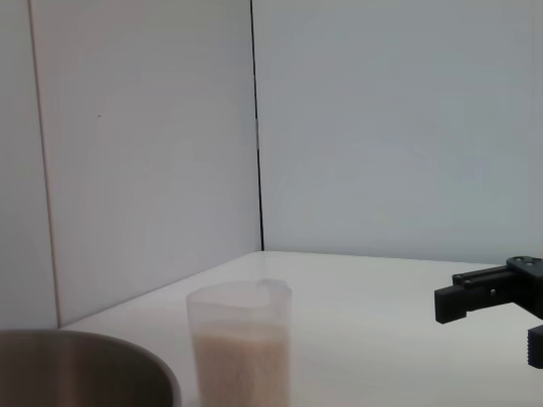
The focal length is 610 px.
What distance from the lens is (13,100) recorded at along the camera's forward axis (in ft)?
1.818

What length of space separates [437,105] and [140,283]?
1.433 feet

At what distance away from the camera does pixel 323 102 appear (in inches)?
34.55

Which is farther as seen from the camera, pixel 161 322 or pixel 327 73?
pixel 327 73

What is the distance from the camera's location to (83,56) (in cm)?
62.6

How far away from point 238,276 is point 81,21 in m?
0.354

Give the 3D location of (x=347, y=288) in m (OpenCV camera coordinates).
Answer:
(0.086, 0.097, 0.697)

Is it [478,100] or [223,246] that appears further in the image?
[223,246]

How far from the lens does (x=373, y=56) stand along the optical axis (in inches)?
32.72

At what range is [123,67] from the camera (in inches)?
26.58

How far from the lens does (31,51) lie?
22.44 inches

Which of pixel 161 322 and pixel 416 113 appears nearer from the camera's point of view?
pixel 161 322

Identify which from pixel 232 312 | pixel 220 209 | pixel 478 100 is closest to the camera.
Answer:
pixel 232 312

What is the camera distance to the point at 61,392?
0.316m

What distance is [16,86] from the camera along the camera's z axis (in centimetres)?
55.6

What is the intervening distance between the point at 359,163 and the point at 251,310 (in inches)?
20.67

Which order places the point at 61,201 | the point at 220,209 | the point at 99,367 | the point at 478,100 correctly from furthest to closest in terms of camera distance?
the point at 220,209
the point at 478,100
the point at 61,201
the point at 99,367

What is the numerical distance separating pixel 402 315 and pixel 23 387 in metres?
0.384

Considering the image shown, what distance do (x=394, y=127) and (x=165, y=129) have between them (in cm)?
30.8

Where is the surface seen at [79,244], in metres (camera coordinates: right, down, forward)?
(-0.196, 0.042, 0.628)

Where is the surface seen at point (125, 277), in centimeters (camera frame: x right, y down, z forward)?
(-16.4, 8.4, 68.7)

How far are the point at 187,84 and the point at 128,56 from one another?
110mm

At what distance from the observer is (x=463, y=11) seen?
76.7 centimetres
